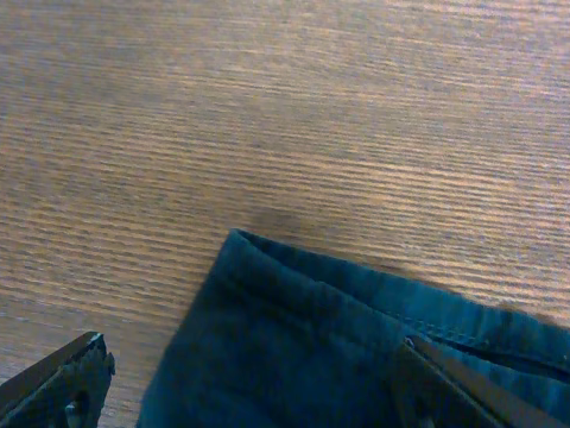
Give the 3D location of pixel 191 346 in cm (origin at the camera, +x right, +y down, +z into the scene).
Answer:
(-2.8, 4.0, 11.4)

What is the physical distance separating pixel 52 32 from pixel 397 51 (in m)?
0.131

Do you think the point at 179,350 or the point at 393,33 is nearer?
the point at 179,350

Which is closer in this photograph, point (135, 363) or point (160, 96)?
point (135, 363)

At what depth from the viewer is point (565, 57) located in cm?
14.2

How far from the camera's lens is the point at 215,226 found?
0.408ft

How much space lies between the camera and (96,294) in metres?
0.118

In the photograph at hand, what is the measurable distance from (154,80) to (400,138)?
0.090 metres

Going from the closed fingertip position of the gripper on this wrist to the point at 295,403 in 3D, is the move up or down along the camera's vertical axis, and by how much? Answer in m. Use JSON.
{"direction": "down", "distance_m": 0.020}

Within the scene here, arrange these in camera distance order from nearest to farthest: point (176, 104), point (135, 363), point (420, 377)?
point (420, 377)
point (135, 363)
point (176, 104)

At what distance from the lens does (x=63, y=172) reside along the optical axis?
127 millimetres

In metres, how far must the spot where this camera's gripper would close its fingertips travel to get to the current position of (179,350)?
0.031

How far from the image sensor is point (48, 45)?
0.459 ft

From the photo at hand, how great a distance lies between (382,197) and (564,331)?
0.063 meters

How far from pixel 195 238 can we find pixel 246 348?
0.038 meters

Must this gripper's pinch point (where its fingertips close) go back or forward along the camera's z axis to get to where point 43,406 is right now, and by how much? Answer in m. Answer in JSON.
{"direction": "back", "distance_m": 0.031}

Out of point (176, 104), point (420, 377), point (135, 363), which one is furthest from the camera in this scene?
point (176, 104)

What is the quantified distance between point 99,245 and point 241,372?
61 mm

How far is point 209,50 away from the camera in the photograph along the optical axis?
140 millimetres

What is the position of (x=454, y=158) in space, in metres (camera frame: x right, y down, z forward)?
(0.055, -0.018, 0.132)

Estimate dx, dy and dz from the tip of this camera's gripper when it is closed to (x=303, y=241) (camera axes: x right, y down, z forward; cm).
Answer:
(1.5, -2.6, 2.9)

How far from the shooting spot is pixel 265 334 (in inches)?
4.53

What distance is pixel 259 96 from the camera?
136mm

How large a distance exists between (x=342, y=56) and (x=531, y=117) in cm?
6.7

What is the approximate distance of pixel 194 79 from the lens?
0.137 metres

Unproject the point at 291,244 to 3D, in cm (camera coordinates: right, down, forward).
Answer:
(0.2, 1.0, 12.3)
